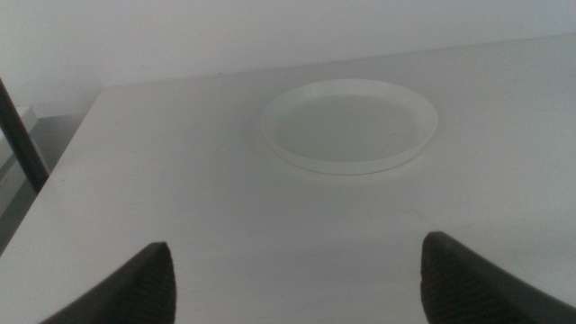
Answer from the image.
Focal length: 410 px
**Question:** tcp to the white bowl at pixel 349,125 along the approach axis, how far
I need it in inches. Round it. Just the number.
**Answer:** 13

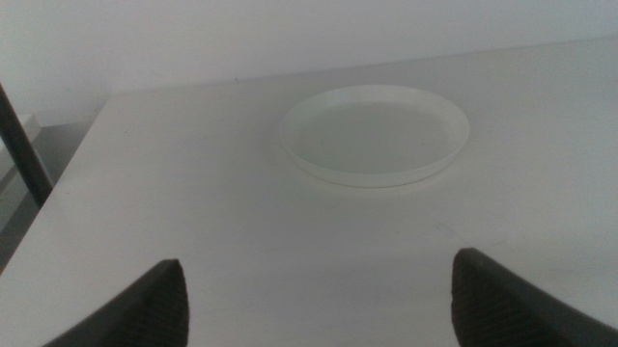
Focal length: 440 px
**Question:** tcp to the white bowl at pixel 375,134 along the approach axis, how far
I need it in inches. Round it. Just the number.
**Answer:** 13

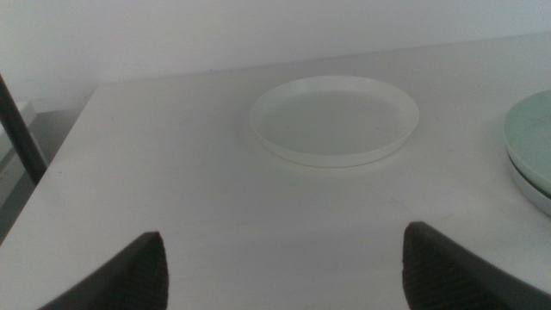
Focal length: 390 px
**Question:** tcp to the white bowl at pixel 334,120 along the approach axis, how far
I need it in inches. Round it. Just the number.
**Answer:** 13

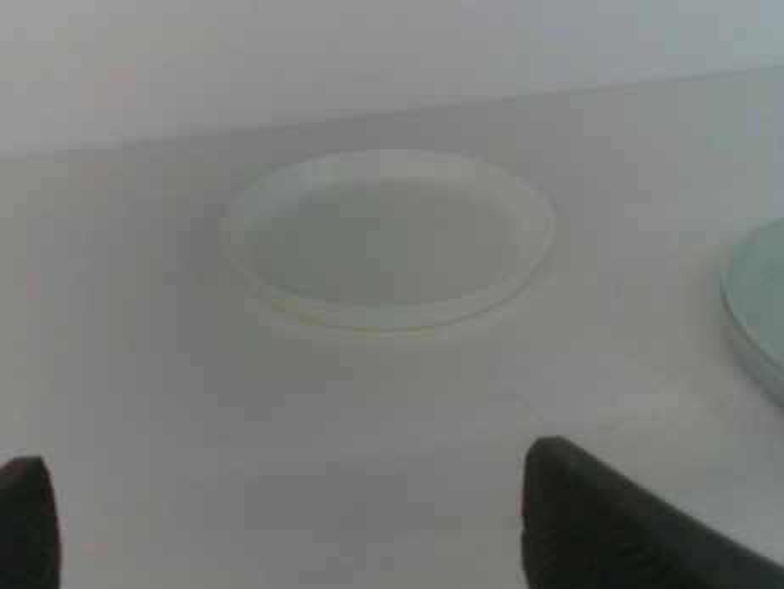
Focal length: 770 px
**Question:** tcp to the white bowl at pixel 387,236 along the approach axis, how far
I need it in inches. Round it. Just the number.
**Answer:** 13

